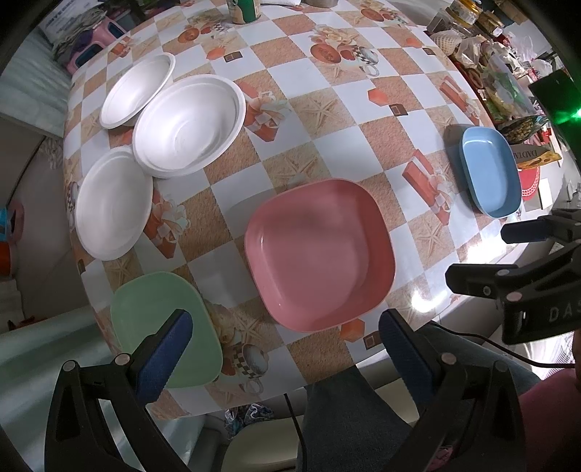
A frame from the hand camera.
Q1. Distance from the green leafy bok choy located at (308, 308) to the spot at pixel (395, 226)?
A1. I can't tell, because I don't see any green leafy bok choy.

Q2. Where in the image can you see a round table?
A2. I can't answer that: there isn't a round table in the photo.

Q3. At which pixel can you see a large white bowl, and how far away, in mm?
A3. (189, 123), 240 millimetres

Q4. Give the pixel coordinates of a white plate.
A4. (112, 207)

